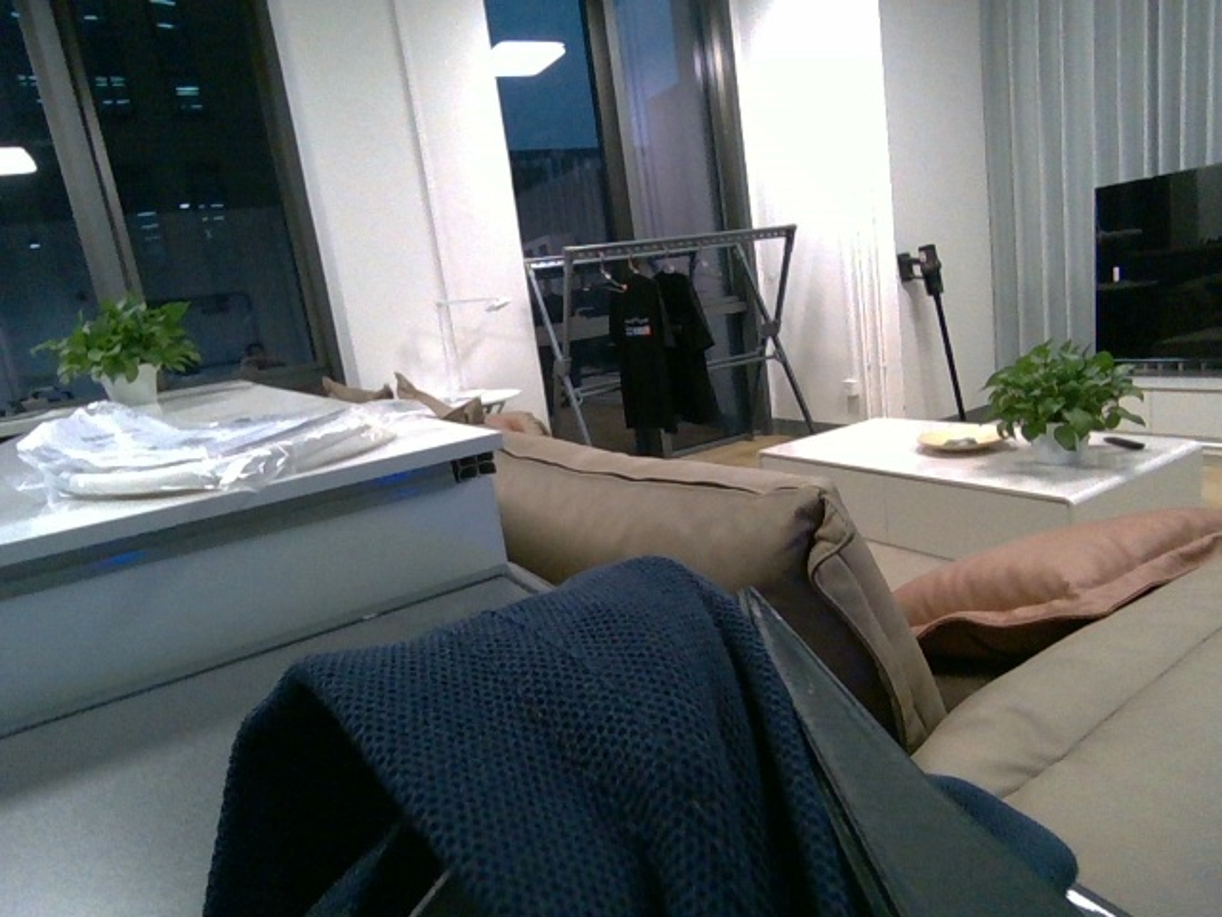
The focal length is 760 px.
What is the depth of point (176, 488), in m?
0.579
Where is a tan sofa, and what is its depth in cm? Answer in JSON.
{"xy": [671, 518], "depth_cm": 73.6}
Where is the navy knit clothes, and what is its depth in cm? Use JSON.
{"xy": [554, 747], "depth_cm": 6.8}
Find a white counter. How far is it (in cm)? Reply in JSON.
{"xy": [230, 518], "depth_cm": 58.1}
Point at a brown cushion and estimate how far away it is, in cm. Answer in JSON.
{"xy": [1070, 572], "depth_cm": 88.0}
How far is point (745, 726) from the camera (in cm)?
7.3
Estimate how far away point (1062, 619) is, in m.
0.812
